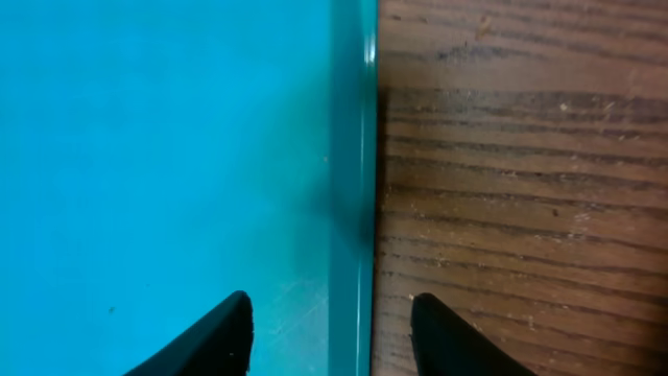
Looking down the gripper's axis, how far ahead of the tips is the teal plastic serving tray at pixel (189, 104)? 5.5cm
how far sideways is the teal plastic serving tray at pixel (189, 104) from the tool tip Left by 5.3cm
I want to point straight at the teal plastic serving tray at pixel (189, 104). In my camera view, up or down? Up
